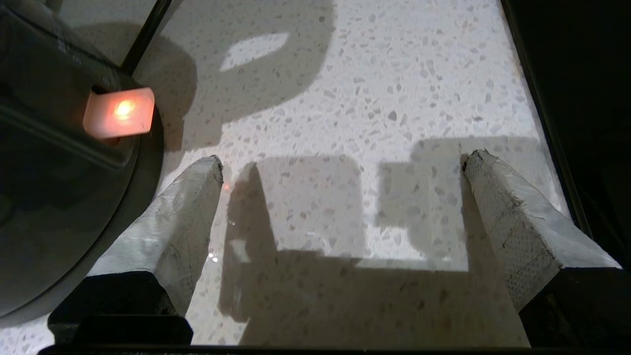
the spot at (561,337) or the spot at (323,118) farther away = the spot at (323,118)
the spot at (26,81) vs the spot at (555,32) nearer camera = the spot at (26,81)
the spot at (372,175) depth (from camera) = 134 mm
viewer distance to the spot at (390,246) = 122 mm
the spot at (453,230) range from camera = 119 mm
